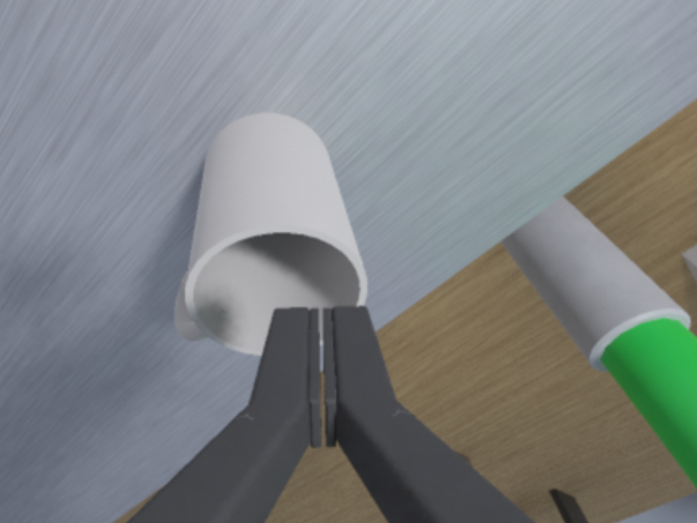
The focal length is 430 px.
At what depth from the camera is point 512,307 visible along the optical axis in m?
1.549

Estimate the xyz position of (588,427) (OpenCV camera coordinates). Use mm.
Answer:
(1263, 879, 2329)

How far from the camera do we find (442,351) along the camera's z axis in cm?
165.0

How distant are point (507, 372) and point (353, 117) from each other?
1.809m

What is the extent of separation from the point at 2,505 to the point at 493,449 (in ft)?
7.550

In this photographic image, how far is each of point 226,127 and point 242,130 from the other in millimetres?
19

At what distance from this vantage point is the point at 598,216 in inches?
52.53

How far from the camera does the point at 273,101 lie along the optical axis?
0.729 ft

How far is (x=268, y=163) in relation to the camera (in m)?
0.183

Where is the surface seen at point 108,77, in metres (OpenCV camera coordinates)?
(-0.116, -0.089, 0.200)

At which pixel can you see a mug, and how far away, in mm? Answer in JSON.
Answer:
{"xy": [272, 268], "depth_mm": 235}

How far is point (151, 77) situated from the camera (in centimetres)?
20.4

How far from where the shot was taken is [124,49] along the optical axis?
0.636 ft

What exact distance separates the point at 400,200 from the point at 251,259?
10.4 centimetres

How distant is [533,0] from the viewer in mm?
216
